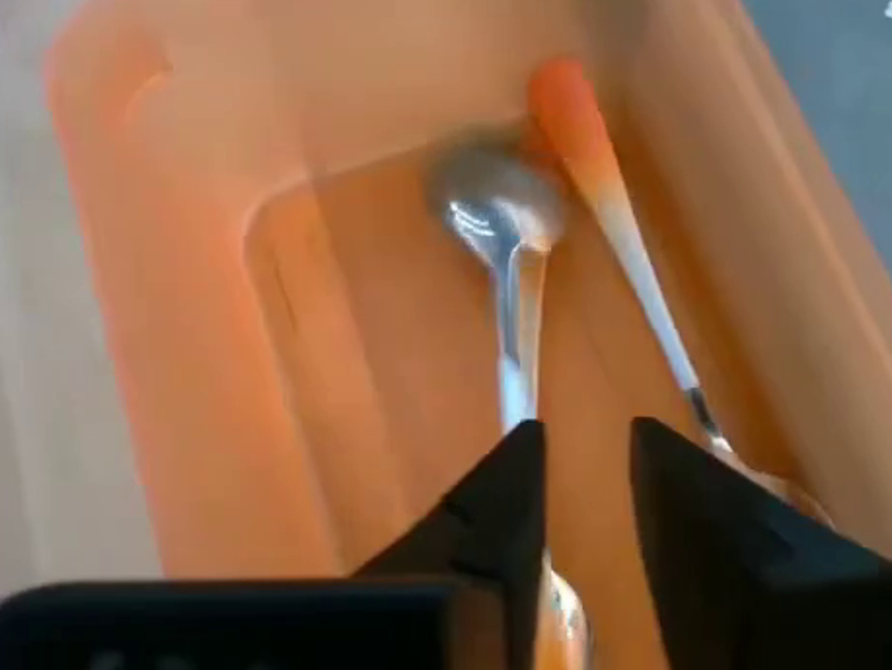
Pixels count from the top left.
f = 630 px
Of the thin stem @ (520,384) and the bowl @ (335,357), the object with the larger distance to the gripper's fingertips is the bowl.
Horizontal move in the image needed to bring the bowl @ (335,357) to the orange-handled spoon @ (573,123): right.
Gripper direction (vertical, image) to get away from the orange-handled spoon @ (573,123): down.
